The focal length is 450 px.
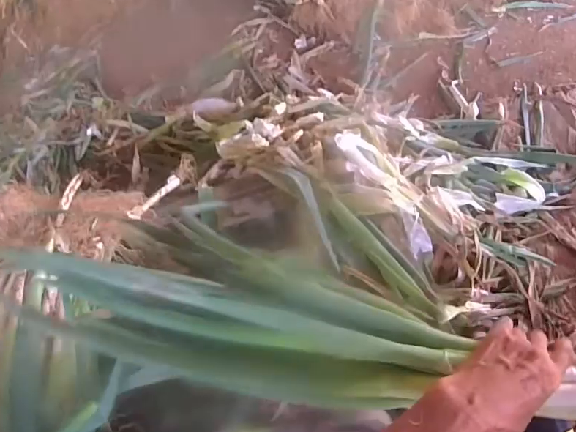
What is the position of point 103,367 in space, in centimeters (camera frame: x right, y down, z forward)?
(-22.0, 18.1, 48.5)

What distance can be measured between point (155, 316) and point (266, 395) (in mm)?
134

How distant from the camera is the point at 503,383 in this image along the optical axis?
31.7 centimetres

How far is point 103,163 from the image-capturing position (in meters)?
1.316

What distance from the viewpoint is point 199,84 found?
1.450 metres

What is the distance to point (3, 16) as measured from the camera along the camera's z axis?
1.888 meters

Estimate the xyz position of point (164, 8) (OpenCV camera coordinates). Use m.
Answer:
(-0.589, -0.962, 1.900)

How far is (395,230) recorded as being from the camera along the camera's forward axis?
747mm

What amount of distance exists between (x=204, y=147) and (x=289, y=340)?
35.80 inches

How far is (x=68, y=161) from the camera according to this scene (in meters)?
1.348

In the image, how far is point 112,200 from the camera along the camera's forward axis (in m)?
0.792

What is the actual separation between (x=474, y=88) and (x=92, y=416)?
132.6cm

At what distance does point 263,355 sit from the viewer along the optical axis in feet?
1.356

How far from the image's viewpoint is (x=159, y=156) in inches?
51.77

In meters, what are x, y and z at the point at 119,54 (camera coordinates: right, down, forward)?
(-0.707, -0.663, 1.707)
